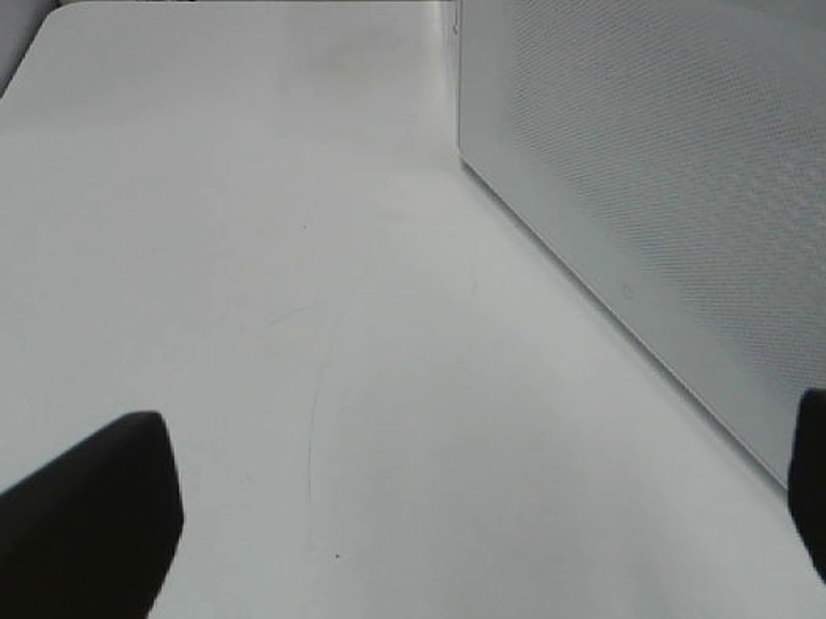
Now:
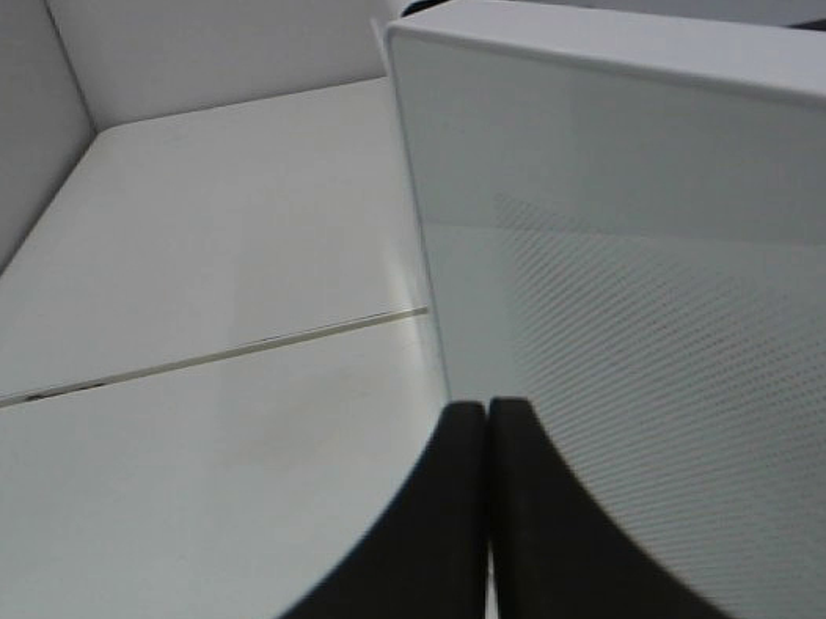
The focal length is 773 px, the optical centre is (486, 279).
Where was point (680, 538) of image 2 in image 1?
[573, 121]
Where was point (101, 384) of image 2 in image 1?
[193, 0]
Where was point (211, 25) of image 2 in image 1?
out of view
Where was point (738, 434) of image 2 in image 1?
[610, 53]
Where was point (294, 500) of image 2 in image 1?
[338, 105]
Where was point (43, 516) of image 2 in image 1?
[161, 79]
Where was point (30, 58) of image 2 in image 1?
out of view
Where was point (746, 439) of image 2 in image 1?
[613, 55]
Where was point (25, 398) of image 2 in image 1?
out of view
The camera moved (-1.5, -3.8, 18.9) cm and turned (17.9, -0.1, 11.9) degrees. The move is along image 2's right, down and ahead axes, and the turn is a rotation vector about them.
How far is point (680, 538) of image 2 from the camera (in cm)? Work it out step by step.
Same point in image 1: (573, 121)
Lens distortion: small
Without the rotation = (573, 121) rotated by (-17.9, 0.1, -11.9) degrees = (564, 349)
Parallax in y = 349 - 538 = -189 px
Pixels from centre = 349 - 279 = 70 px
Depth = (focal length · move down - pixels from centre · move ahead) / parallax = (773 · (-3.8) - 70 · 18.9) / (-189) = (-2937.4 - 1323) / (-189) = -4260.4 / (-189) = 22.5 cm
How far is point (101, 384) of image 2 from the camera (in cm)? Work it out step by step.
Same point in image 1: (193, 0)
Lens distortion: small
Without the rotation = (193, 0) rotated by (-17.9, 0.1, -11.9) degrees = (184, 313)
Parallax in x = 184 - 101 = 83 px
Pixels from centre = 184 - 486 = -302 px
Depth = (focal length · move right - pixels from centre · move ahead) / parallax = (773 · (-1.5) - (-302) · 18.9) / 83 = (-1159.5 - (-5707.8)) / 83 = 4548.3 / 83 = 54.8 cm
